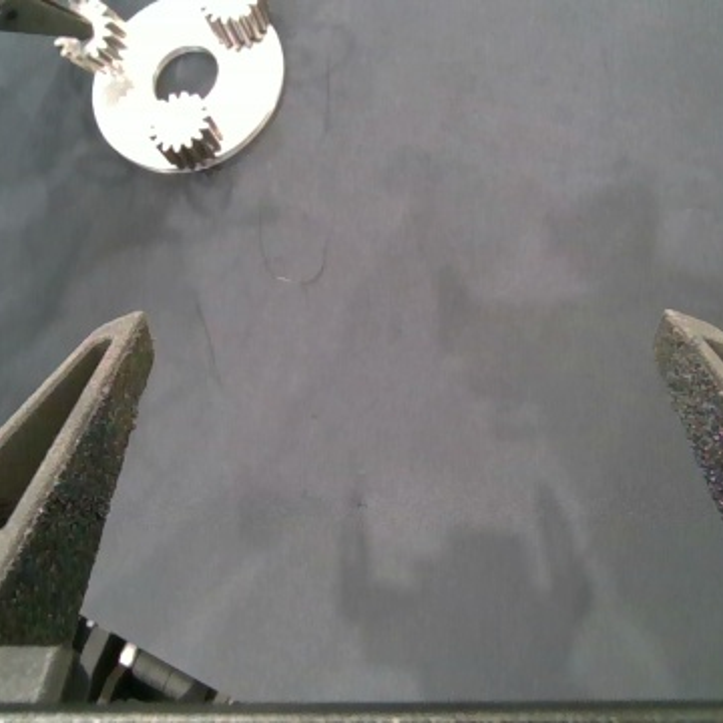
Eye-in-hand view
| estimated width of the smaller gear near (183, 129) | 4 cm |
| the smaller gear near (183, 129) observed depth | 41 cm |
